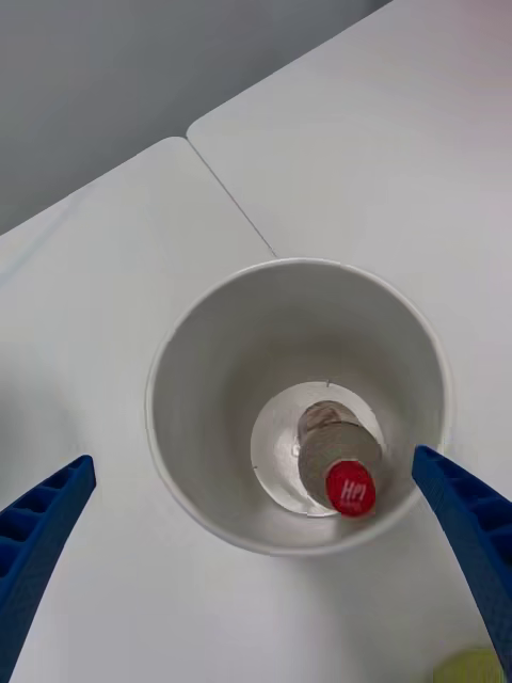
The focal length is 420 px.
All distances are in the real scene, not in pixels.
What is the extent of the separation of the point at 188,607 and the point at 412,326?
37.5 centimetres

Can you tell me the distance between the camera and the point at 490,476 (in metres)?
0.43

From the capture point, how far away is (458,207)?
0.56 m

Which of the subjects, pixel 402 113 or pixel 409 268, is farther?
pixel 402 113

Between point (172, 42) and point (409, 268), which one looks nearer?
point (409, 268)

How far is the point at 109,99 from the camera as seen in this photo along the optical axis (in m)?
0.77

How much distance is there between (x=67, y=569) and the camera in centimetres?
48.3

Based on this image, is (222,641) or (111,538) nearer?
(222,641)

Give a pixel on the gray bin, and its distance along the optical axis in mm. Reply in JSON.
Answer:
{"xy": [192, 352], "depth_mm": 342}

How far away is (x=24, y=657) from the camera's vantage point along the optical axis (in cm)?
45.2

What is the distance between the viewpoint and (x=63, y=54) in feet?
2.24

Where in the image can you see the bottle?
(339, 470)

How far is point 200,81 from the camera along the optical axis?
0.83 metres

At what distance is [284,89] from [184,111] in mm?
238

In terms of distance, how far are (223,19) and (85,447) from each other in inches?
31.04

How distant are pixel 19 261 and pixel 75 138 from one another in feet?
0.89

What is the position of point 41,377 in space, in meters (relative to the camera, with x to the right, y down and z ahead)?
(-0.301, 0.047, 0.597)

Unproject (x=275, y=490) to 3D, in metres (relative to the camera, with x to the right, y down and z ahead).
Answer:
(0.026, 0.157, 0.452)

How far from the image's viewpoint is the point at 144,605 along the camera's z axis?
1.482 feet
